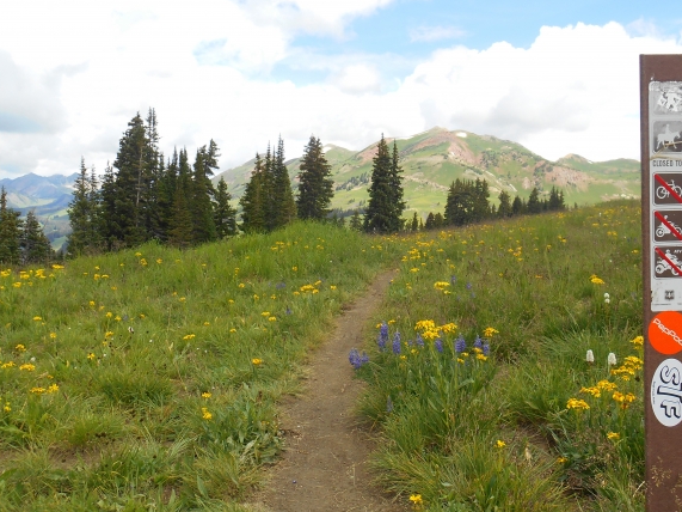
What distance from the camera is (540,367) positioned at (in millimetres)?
4390

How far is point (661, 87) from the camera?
216cm

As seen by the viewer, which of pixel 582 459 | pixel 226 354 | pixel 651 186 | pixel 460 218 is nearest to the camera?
pixel 651 186

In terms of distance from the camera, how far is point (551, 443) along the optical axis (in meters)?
3.60

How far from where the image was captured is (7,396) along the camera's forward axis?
5.01m

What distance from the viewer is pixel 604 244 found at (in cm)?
917

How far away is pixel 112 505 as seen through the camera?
3.43 meters

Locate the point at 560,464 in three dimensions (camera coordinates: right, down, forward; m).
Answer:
(1.41, 1.33, 3.20)

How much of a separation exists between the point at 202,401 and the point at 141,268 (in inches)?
268

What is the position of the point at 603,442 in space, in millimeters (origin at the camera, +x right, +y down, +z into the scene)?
(1648, 1165, 3099)

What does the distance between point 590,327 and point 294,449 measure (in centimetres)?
330

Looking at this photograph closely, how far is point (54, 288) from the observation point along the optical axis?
9249mm

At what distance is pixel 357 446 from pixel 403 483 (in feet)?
2.93

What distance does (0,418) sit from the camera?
4.63 metres

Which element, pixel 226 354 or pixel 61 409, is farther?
pixel 226 354

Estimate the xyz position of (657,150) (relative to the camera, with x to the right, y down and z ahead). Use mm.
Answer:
(1429, -476, 2166)

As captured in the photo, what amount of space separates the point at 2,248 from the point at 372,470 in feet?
152

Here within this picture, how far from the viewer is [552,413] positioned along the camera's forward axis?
371 centimetres

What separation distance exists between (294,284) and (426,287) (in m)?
2.67

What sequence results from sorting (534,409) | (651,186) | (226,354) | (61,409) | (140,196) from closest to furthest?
1. (651,186)
2. (534,409)
3. (61,409)
4. (226,354)
5. (140,196)

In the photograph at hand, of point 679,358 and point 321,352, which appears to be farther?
point 321,352

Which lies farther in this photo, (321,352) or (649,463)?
(321,352)

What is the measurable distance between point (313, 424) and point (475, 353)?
5.41 feet
